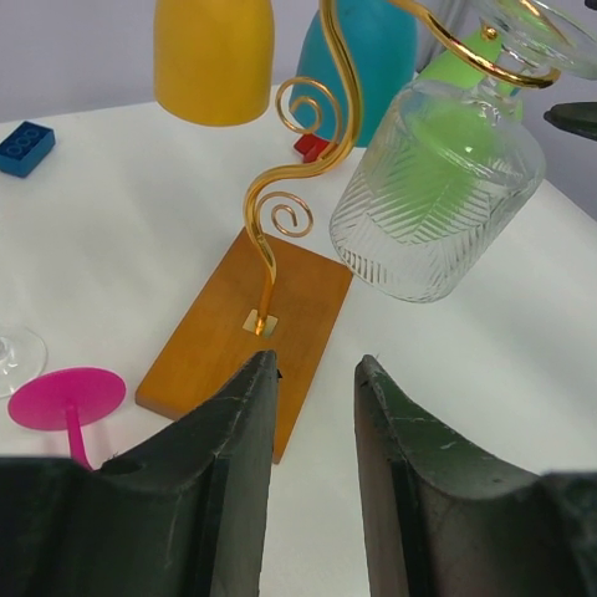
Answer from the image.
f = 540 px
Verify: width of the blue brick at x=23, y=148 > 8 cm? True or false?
false
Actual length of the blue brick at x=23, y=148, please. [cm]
6.7
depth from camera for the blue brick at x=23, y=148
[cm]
53.9
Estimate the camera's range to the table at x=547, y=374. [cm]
52.9
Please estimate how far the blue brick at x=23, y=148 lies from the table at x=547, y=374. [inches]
22.5
